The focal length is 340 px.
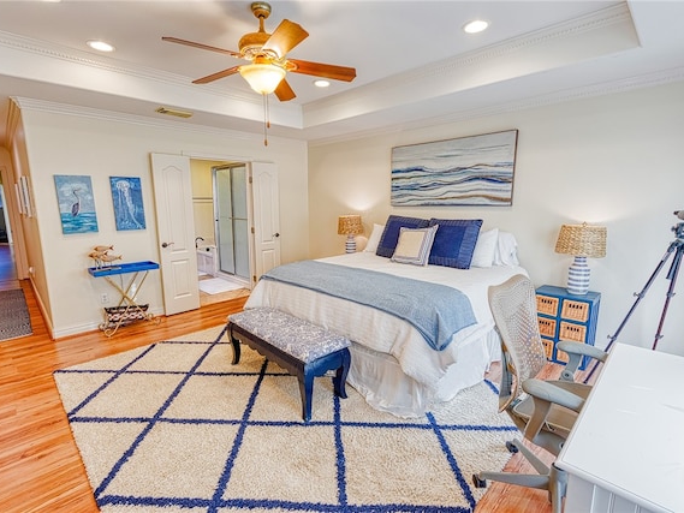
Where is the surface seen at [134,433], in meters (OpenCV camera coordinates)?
(-1.28, 1.09, 2.04)

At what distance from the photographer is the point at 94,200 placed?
11.6 ft

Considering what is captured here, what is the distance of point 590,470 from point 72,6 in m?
3.28

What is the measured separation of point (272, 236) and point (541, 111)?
3.68 metres

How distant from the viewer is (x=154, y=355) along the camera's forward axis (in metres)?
3.08

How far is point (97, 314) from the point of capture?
3.71 meters

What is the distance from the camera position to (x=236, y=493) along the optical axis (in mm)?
1642

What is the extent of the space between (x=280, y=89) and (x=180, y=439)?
245 cm

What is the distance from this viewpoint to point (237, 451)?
6.29 feet

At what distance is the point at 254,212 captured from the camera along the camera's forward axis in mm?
4921

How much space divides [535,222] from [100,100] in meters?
4.32

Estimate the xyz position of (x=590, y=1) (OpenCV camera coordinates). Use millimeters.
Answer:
(1490, -1533, 2108)

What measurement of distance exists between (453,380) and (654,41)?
2.47 meters

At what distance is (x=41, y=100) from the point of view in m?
3.05

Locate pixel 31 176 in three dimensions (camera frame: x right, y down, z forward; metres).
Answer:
(-2.98, -0.77, 3.13)

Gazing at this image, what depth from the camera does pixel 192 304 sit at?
4442mm

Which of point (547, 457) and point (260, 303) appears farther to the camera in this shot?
point (260, 303)

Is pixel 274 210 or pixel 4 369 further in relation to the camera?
pixel 274 210

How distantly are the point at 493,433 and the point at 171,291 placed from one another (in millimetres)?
3767

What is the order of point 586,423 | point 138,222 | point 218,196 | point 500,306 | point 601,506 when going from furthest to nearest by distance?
point 218,196
point 138,222
point 500,306
point 586,423
point 601,506

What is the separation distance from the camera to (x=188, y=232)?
430 centimetres

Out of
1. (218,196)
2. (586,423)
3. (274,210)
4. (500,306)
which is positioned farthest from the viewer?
(218,196)

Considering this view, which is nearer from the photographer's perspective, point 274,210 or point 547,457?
point 547,457
